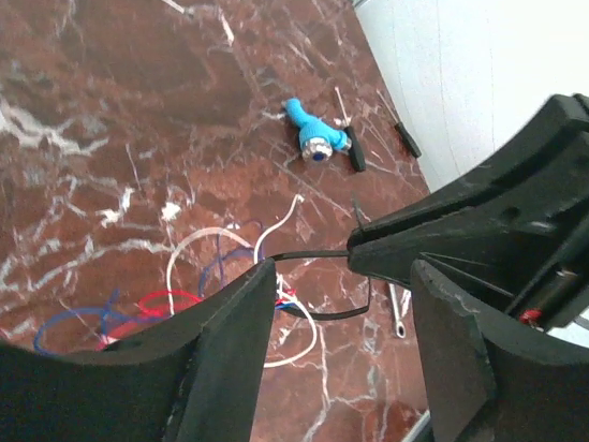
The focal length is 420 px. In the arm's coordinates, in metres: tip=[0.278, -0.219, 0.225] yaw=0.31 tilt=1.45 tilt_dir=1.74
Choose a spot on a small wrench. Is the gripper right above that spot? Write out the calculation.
Small wrench: at (399, 326)
Where the gripper would land: (83, 349)
Offset right in the image ≈ 0.369 m
Offset up in the image ≈ 0.082 m
Image right, in the arm's axes = (cos(yaw), sin(yaw)) = (cos(0.31), sin(0.31)) = (0.952, 0.305)
Image up, in the arm's axes = (-sin(yaw), cos(yaw)) = (-0.305, 0.952)
Move = offset right × image right + offset up × image up = 0.369 × (0.952, 0.305) + 0.082 × (-0.305, 0.952) = (0.326, 0.191) m
Goal = tip + move = (0.278, -0.219) + (0.326, 0.191) = (0.604, -0.028) m
Length of the move = √(0.326² + 0.191²) = 0.378 m
Lined up (within 0.02 m)? 0.378 ≥ 0.02, so no
